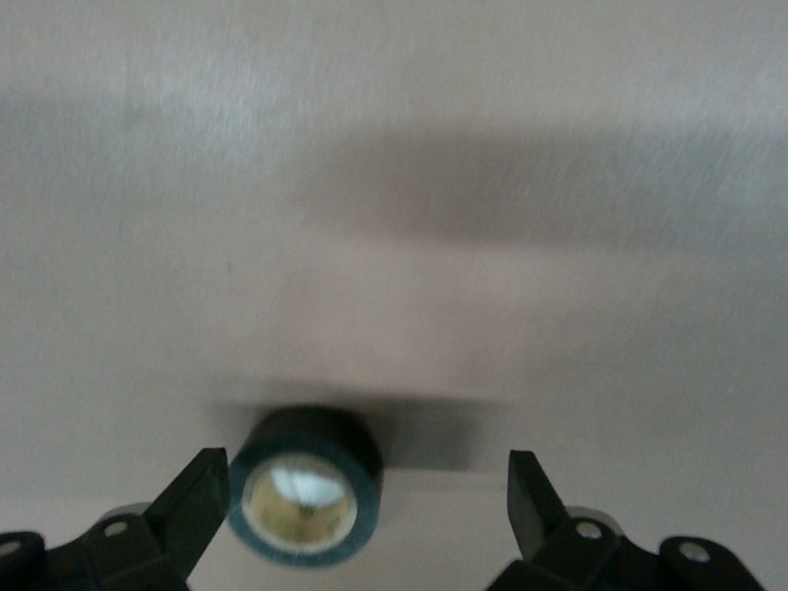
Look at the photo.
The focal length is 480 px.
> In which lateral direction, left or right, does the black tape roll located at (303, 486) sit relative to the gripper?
Confirmed: left.
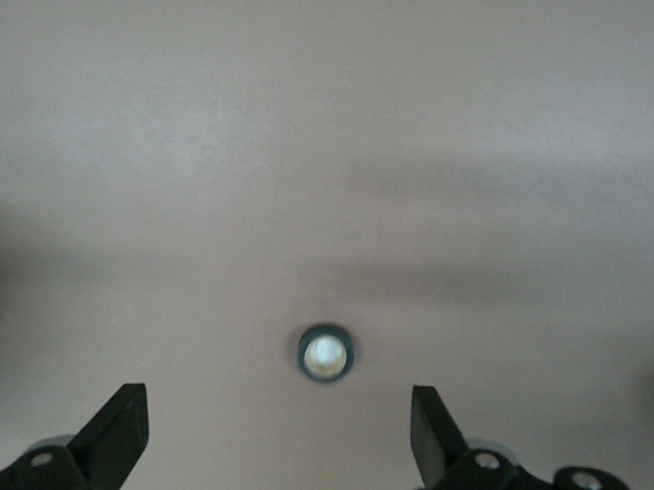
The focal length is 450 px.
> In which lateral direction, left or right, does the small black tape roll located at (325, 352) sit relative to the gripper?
Confirmed: right.
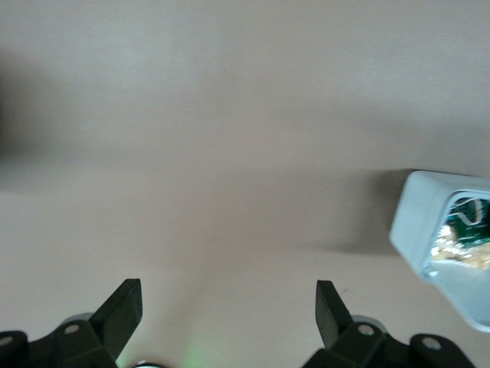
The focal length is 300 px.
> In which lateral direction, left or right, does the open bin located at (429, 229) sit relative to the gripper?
Confirmed: right.
